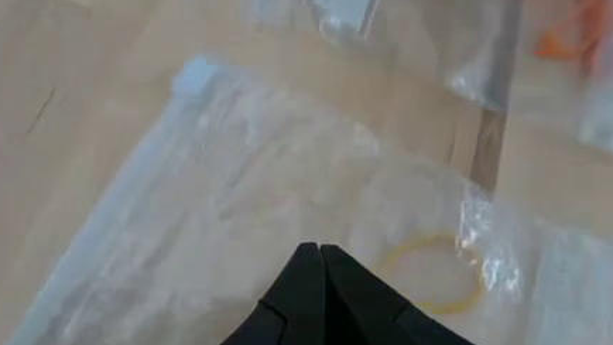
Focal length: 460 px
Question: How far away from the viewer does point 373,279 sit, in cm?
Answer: about 8.5 cm

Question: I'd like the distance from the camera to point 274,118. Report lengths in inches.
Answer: about 6.0 in

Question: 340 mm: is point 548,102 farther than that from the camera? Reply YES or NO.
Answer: NO

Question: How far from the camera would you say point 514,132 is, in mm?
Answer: about 175 mm

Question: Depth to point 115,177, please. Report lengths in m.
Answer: about 0.132 m

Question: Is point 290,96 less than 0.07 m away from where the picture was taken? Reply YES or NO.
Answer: NO

